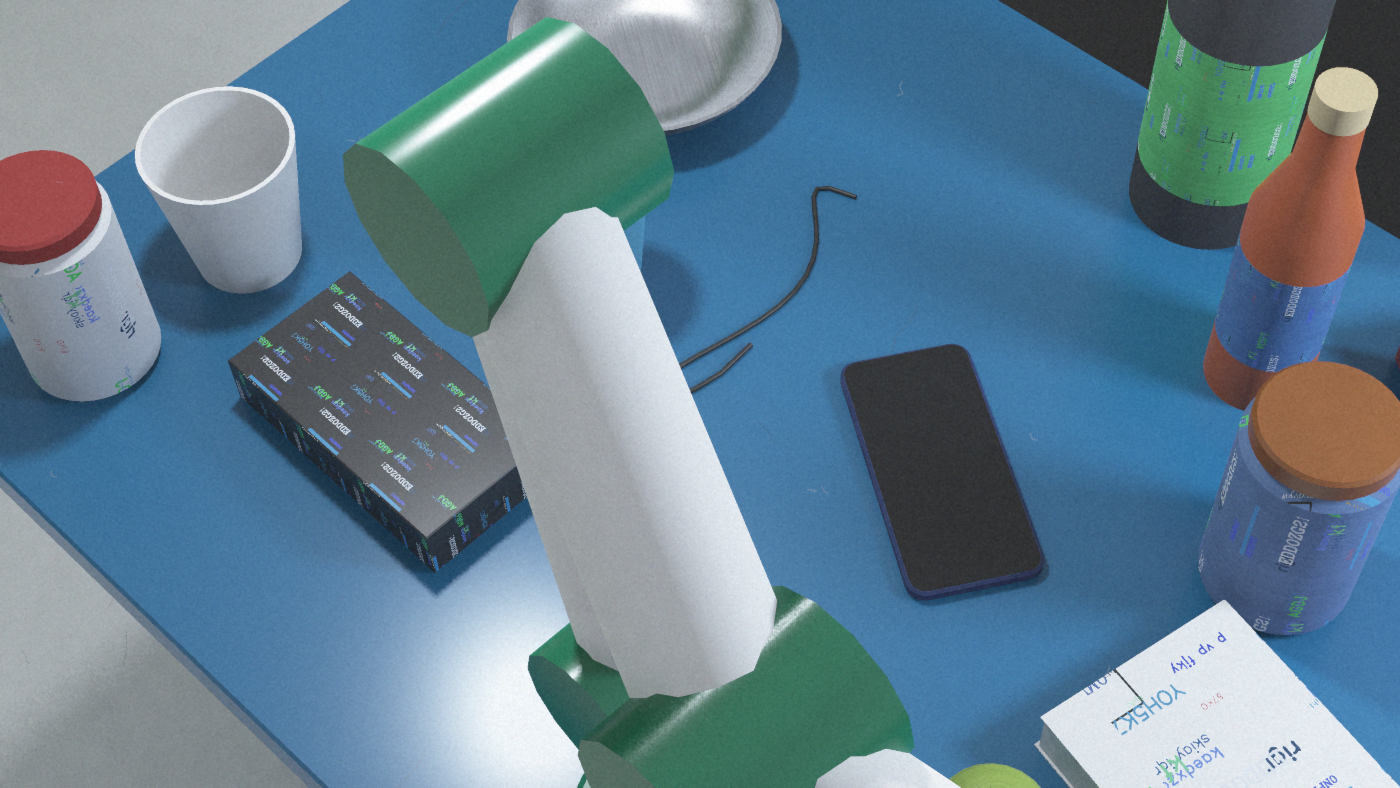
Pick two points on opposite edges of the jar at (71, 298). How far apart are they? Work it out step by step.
Actual size ≈ 15.0 cm
Endpoints: (15, 155), (109, 395)
Size in the image = sqrt((109 - 15)^2 + (395 - 155)^2) = 258 px
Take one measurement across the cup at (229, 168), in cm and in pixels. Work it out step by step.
Actual size ≈ 12.0 cm
Endpoints: (184, 96), (292, 270)
Size in the image = sqrt((292 - 184)^2 + (270 - 96)^2) = 205 px
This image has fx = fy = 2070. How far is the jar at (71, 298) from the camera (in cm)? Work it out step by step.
Distance from the camera = focal length * actual size / size in the image = 2070 * 15.0 / 258 = 120.3 cm
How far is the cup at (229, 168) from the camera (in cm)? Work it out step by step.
Distance from the camera = focal length * actual size / size in the image = 2070 * 12.0 / 205 = 121.2 cm
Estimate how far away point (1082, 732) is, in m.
1.026
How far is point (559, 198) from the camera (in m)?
0.657
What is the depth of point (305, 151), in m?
1.312
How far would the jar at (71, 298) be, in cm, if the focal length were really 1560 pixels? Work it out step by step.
Distance from the camera = focal length * actual size / size in the image = 1560 * 15.0 / 258 = 90.7 cm
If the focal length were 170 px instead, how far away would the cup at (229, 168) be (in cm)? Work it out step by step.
Distance from the camera = focal length * actual size / size in the image = 170 * 12.0 / 205 = 10.0 cm
